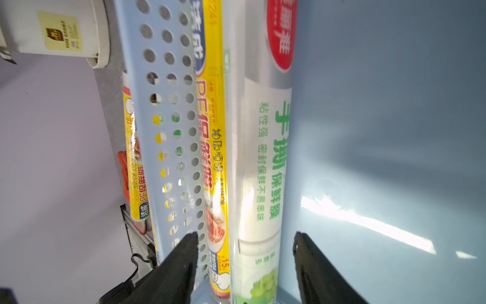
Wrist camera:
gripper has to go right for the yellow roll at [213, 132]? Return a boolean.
false
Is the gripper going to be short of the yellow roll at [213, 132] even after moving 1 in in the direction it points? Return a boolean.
true
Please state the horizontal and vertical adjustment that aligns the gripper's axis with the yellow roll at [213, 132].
left 1.0 in and up 1.4 in
